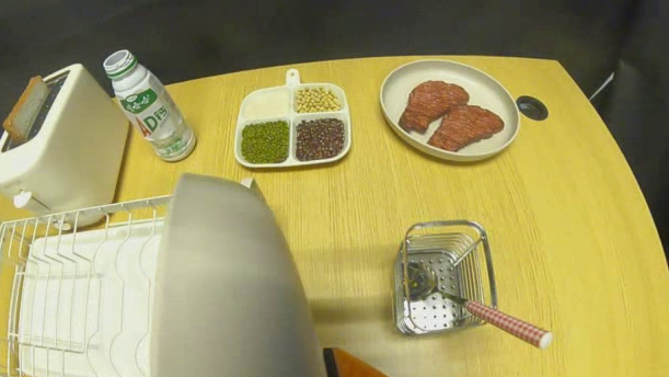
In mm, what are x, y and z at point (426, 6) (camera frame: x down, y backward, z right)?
(-396, -582, 180)

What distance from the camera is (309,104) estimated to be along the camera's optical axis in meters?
0.520

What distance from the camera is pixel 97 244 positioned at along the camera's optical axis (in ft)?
1.312

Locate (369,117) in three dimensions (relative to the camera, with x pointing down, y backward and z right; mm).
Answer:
(-119, -518, 52)

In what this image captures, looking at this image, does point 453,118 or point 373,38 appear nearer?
point 453,118

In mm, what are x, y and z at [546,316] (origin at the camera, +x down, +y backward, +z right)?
(158, -332, 246)

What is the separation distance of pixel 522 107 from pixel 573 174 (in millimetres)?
154

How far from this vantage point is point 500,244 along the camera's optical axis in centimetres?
39.0

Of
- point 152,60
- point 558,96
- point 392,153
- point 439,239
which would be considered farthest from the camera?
point 152,60

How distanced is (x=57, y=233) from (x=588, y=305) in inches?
28.67

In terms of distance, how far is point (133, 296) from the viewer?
0.362 metres

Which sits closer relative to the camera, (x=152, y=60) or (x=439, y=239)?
(x=439, y=239)

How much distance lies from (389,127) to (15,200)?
0.519 m

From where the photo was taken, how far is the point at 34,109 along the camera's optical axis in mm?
344

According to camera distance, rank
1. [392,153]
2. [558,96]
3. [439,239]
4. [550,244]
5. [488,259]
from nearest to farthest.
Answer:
[488,259] < [439,239] < [550,244] < [392,153] < [558,96]

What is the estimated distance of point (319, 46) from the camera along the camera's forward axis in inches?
25.55

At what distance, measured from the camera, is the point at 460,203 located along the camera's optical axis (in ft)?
1.402

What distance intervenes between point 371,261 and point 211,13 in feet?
1.756

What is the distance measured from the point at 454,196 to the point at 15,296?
0.656 m

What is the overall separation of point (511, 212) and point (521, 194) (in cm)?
3.6

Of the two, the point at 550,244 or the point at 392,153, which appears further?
the point at 392,153

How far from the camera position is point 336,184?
1.490 feet

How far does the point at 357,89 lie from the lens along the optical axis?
1.832ft
